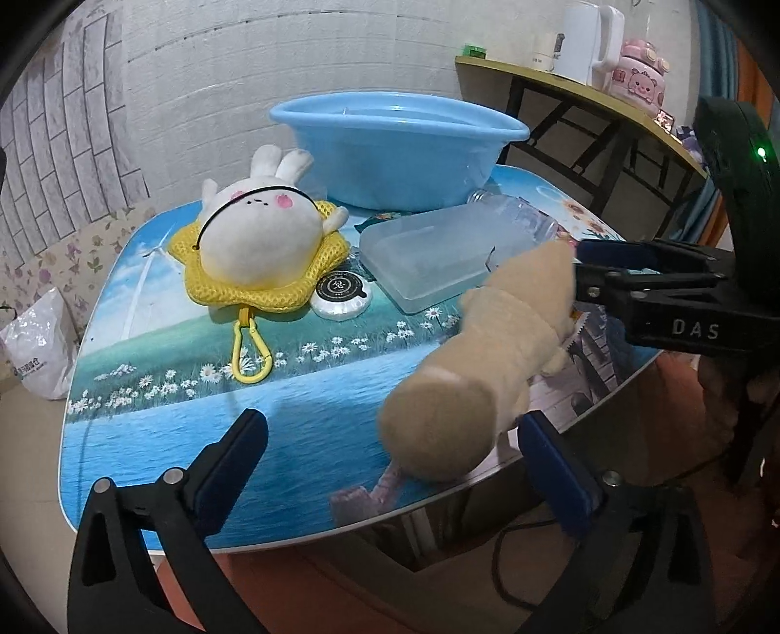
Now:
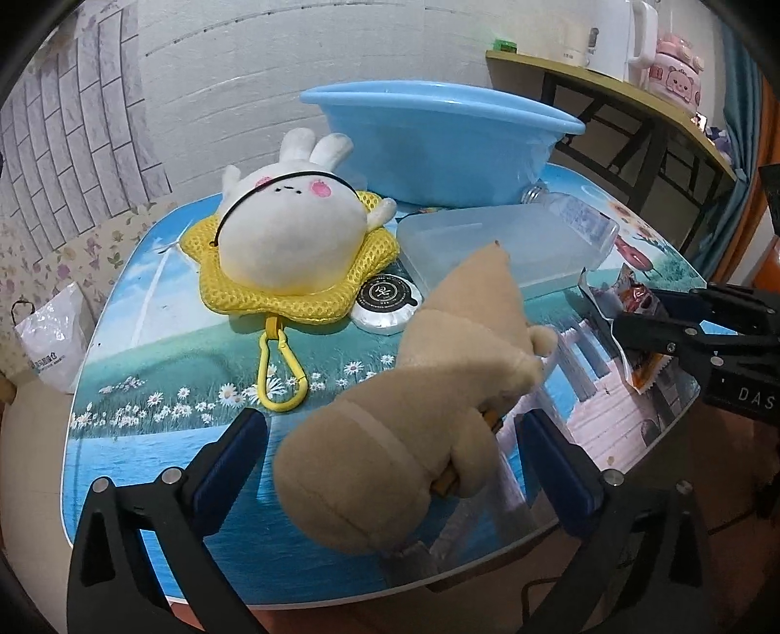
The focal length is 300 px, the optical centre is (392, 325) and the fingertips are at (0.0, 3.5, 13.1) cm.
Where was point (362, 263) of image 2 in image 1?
[318, 262]
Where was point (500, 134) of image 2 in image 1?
[444, 148]
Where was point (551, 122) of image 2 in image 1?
[493, 132]
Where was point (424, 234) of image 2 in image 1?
[387, 239]
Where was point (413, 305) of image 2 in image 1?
[362, 296]
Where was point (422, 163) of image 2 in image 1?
[378, 174]
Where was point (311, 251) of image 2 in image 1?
[276, 253]
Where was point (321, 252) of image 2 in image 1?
[284, 254]
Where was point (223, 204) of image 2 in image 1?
[203, 213]
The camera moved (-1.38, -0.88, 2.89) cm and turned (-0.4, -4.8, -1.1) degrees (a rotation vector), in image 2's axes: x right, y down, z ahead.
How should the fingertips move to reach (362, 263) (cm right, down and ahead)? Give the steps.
Match in image 1: (318, 262)
Lens distortion: too large to triangulate
Depth ≈ 14.7 cm
Right of the camera = (x - centre x) × depth / focal length = (362 - 392) × 14.7 / 300 = -1.5 cm
Down from the camera = (y - centre y) × depth / focal length = (263 - 325) × 14.7 / 300 = -3.0 cm
Offset = (right, down, depth) - fingertips = (-1.5, -3.0, 14.7) - (0.0, 3.5, 13.1) = (-1.5, -6.5, 1.6) cm
Between the fingers? no
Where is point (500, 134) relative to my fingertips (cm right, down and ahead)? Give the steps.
Match in image 1: (444, 148)
Lens distortion: too large to triangulate
Depth ≈ 15.1 cm
Right of the camera ≈ 6.8 cm
Down from the camera ≈ -12.0 cm
Offset = (right, down, depth) - fingertips = (6.8, -12.0, 15.1) - (0.0, 3.5, 13.1) = (6.8, -15.5, 2.0) cm
Between the fingers? no
